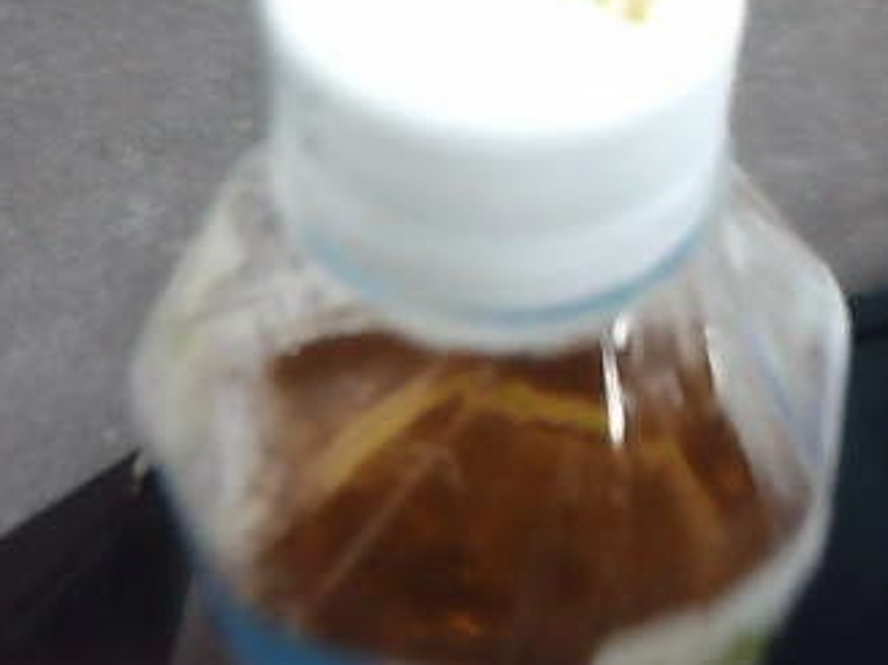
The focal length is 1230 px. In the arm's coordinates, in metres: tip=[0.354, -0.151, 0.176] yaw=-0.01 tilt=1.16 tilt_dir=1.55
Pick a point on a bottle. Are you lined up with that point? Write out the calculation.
Bottle: at (490, 375)
Spot straight below the gripper: (565, 458)
Error right in the image ≈ -0.007 m
Error up in the image ≈ -0.011 m, after correcting for the viewing angle (in raw pixels, the point is above the landing spot)
Image right, in the arm's axes = (cos(yaw), sin(yaw)) = (cos(-0.01), sin(-0.01)) = (1.000, -0.010)
Image up, in the arm's axes = (-sin(yaw), cos(yaw)) = (0.010, 1.000)
Move = error right × image right + error up × image up = -0.007 × (1.000, -0.010) + (-0.011) × (0.010, 1.000) = (-0.007, -0.011) m
New position = tip + move = (0.354, -0.151) + (-0.007, -0.011) = (0.347, -0.162) m
Distance to move = √((-0.007)² + (-0.011)²) = 0.013 m
Lined up (within 0.02 m)? 0.013 < 0.02, so yes
